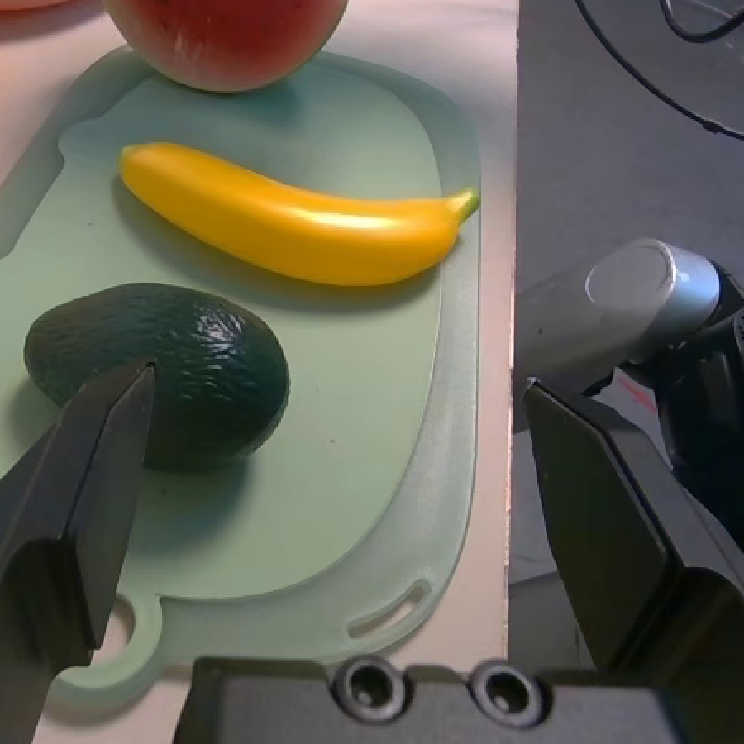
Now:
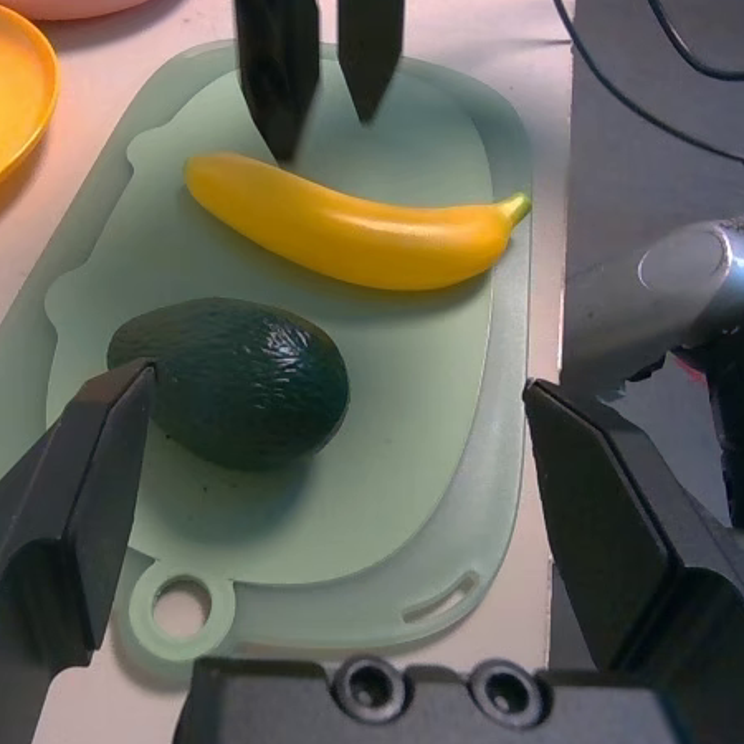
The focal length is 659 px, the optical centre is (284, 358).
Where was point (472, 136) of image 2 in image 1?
[419, 135]
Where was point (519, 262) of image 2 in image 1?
[468, 259]
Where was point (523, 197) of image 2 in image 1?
[471, 193]
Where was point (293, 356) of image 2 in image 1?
[225, 341]
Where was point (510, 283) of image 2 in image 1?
[459, 281]
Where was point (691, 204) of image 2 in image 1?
[632, 232]
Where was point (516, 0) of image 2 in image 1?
[457, 6]
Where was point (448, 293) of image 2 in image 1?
[396, 289]
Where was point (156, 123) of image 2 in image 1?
[91, 115]
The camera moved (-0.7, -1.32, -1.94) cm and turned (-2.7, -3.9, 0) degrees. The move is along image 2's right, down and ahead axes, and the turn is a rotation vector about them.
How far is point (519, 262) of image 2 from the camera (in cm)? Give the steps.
Match in image 1: (468, 259)
Lens distortion: small
Corrected for the turn = (468, 259) rotated by (2.7, 3.9, 0) degrees = (519, 224)
Disparity in y = 224 - 262 = -38 px
Pixels from centre = 224 - 358 = -134 px
Depth = (focal length * move down - pixels from centre * move ahead) / disparity = (659 * (-1.32) - (-134) * (-1.94)) / (-38) = (-869.88 - 259.96) / (-38) = -1129.84 / (-38) = 29.7 cm
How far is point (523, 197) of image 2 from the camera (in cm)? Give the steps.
Match in image 1: (471, 193)
Lens distortion: small
Corrected for the turn = (471, 193) rotated by (2.7, 3.9, 0) degrees = (523, 155)
Disparity in y = 155 - 197 = -42 px
Pixels from centre = 155 - 358 = -203 px
Depth = (focal length * move down - pixels from centre * move ahead) / disparity = (659 * (-1.32) - (-203) * (-1.94)) / (-42) = (-869.88 - 393.82) / (-42) = -1263.7 / (-42) = 30.1 cm
